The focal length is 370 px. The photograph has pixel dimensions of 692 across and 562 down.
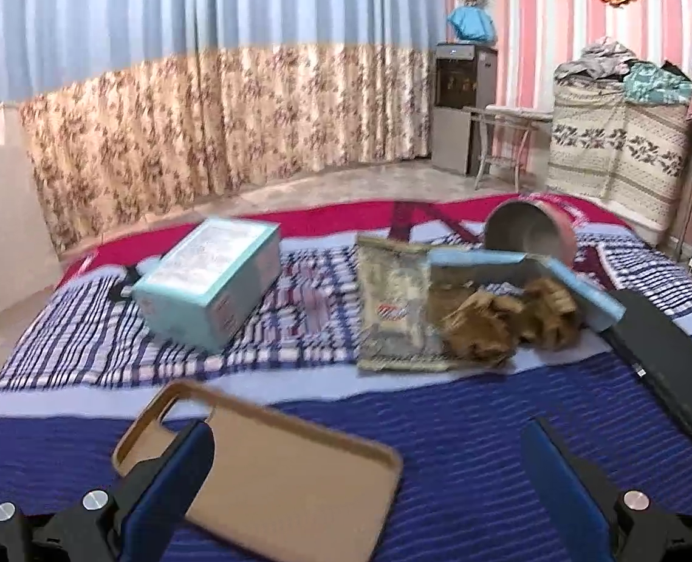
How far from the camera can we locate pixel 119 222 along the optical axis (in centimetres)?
191.9

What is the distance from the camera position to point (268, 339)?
0.25 metres

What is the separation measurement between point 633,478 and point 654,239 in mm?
2012

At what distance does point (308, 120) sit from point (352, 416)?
2486 millimetres

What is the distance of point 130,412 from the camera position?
195 mm

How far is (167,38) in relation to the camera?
1614 millimetres

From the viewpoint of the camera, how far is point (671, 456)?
14.2 cm

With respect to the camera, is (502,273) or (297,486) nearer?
(297,486)

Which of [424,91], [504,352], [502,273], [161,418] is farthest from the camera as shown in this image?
[424,91]

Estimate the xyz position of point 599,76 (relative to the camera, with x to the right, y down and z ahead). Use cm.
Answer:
(126.3, -109.2, 138.3)

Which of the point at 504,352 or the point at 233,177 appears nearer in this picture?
the point at 504,352

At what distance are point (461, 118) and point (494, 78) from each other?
43.6 cm

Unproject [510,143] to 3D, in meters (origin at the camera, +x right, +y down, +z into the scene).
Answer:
(1.151, -1.013, 2.383)

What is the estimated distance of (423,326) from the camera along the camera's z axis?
0.820 feet

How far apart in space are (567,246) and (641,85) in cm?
183.7

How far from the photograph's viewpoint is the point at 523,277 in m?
0.24

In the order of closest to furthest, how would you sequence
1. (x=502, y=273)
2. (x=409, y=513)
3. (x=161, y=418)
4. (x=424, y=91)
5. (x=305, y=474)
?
(x=409, y=513), (x=305, y=474), (x=161, y=418), (x=502, y=273), (x=424, y=91)

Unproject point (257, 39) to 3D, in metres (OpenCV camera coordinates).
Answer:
(-0.552, -1.486, 1.911)

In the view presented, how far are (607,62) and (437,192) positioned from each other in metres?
1.34

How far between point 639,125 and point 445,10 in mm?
1895

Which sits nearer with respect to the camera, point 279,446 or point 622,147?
point 279,446

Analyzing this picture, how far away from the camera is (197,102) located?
190.1 centimetres

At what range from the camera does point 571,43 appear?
70.50 inches
